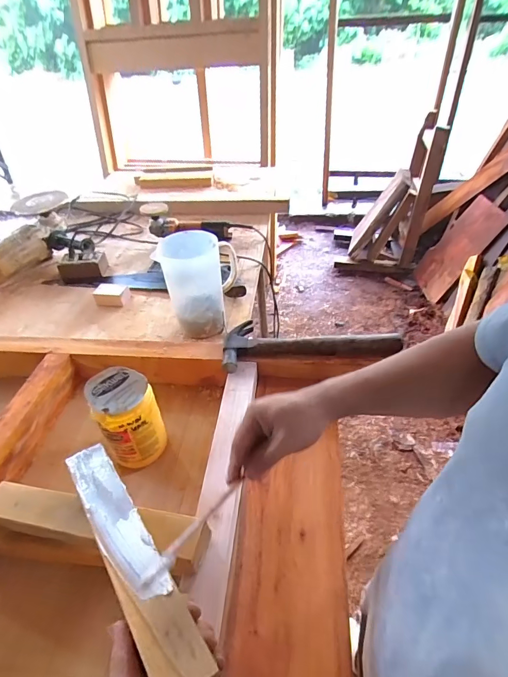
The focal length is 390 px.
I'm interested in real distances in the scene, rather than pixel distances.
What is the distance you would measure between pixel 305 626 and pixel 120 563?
0.231 m

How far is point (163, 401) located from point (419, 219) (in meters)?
2.358

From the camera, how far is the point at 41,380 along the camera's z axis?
71.5 centimetres

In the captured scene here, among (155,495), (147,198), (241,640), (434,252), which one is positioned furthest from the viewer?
(434,252)

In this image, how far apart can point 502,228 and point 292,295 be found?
116.5 centimetres

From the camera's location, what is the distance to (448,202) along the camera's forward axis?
8.157ft

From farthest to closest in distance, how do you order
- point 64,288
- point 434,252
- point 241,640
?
point 434,252, point 64,288, point 241,640

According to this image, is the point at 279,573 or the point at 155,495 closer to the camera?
the point at 279,573

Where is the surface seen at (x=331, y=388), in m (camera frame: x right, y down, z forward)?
(0.090, 0.058, 0.453)

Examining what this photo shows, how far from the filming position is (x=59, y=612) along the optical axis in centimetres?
50.4

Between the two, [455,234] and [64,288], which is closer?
[64,288]

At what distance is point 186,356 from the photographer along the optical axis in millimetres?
757

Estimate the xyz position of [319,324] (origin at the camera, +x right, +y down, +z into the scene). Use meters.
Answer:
(0.371, -0.078, 2.215)

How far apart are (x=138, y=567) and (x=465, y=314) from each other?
2.034m

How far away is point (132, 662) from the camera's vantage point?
34.2cm

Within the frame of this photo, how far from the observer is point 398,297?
2.329 meters

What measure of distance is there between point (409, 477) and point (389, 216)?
65.20 inches

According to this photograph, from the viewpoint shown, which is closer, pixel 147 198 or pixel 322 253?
pixel 147 198

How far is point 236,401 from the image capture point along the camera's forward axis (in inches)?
26.46

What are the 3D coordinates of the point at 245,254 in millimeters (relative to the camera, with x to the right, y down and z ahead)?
(-24, -254, 1171)

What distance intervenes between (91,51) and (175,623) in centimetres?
247.3

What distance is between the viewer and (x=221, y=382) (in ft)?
2.543

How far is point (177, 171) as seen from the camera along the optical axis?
5.399ft
